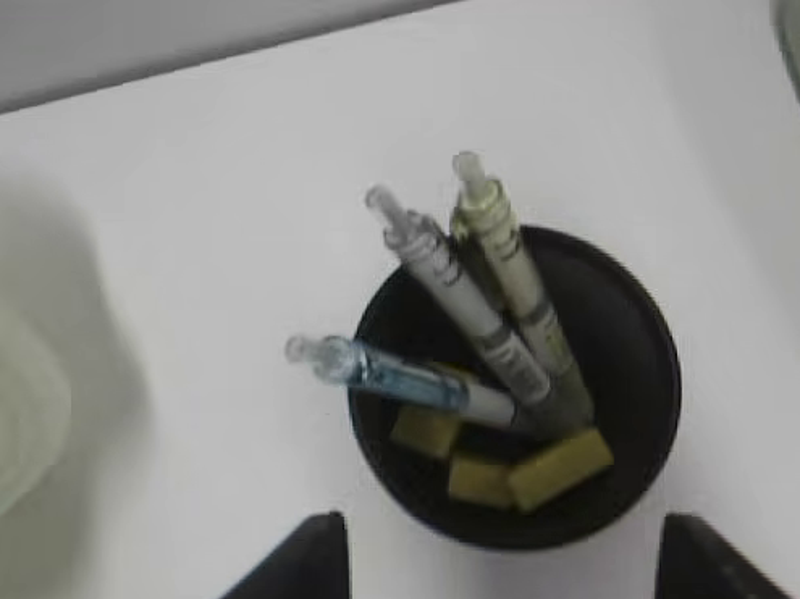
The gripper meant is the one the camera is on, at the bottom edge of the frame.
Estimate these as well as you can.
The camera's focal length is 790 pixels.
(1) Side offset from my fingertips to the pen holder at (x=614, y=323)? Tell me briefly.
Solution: 32mm right, more or less.
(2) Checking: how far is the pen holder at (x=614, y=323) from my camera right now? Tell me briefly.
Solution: I'd estimate 217mm.
